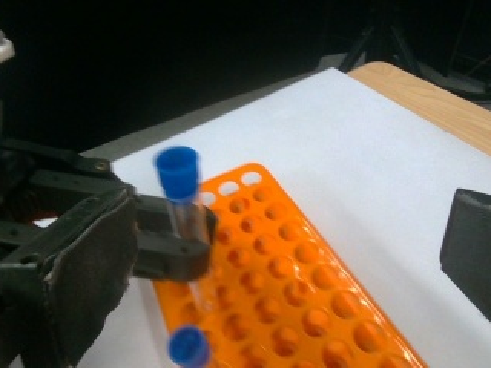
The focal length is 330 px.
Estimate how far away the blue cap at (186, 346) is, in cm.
15.6
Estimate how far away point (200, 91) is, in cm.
117.8
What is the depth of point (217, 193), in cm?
29.3
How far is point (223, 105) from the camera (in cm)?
129.7
